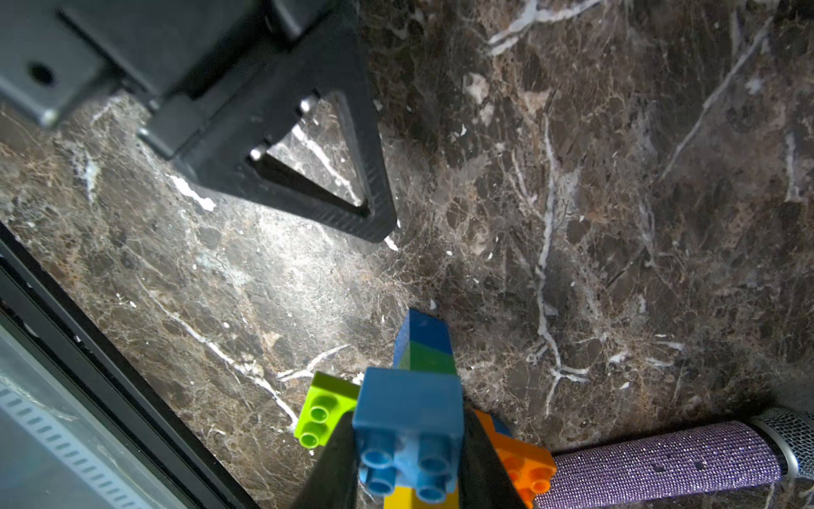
Put a dot at the midpoint of the light blue brick at [409, 423] and the glittery pink microphone at [660, 459]: is the light blue brick at [409, 423] to the dot's left or right?

left

Is there more horizontal room between the glittery pink microphone at [660, 459] and the left edge of the photo than between it and the right edge?

yes

